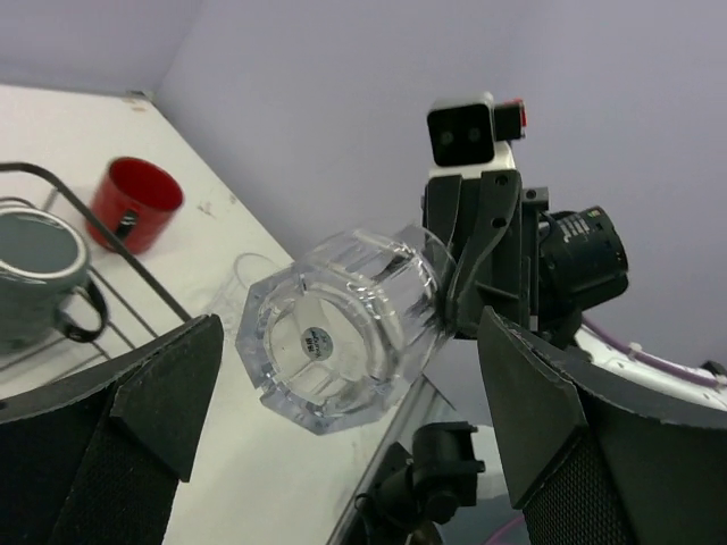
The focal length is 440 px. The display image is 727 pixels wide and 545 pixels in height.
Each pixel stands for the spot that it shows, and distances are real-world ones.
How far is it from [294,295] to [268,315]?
1.5 centimetres

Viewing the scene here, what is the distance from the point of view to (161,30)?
2.482ft

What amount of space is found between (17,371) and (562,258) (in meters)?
0.452

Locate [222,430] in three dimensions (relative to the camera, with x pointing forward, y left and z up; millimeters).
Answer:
(471, 159, -166)

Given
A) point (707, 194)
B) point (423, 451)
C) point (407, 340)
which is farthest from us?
point (707, 194)

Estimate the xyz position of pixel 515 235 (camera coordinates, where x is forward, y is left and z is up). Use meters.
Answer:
(0.255, -0.083, 0.023)

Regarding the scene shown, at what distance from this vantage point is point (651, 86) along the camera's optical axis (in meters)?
0.592

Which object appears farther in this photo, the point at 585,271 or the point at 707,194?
the point at 707,194

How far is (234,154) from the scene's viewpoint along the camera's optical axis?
33.22 inches

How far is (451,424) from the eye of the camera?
514 millimetres

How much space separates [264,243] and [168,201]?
22.2 centimetres

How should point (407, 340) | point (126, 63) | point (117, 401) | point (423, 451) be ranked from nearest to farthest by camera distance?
point (117, 401) → point (407, 340) → point (423, 451) → point (126, 63)

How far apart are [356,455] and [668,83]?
25.47 inches

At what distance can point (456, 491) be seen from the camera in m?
0.452

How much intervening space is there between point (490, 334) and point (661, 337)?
0.673 meters

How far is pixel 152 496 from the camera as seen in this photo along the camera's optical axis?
4.05 inches

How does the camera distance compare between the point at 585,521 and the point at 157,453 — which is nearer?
the point at 585,521

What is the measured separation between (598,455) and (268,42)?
0.845 m

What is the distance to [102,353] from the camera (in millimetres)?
434

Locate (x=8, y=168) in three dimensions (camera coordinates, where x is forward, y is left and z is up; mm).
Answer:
(373, 309, 92)

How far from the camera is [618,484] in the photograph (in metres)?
0.066

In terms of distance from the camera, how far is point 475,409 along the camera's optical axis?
80.9cm

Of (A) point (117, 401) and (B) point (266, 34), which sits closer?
(A) point (117, 401)
